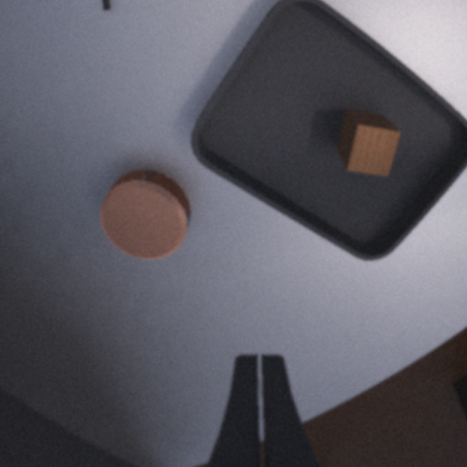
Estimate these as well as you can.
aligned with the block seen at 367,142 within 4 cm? no
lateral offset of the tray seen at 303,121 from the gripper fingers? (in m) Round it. right 0.05 m
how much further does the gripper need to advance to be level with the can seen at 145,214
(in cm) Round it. approximately 25 cm
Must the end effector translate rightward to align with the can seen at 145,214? no
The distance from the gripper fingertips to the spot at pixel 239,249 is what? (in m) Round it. approximately 0.32 m
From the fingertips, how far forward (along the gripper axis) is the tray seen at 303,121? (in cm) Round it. approximately 28 cm
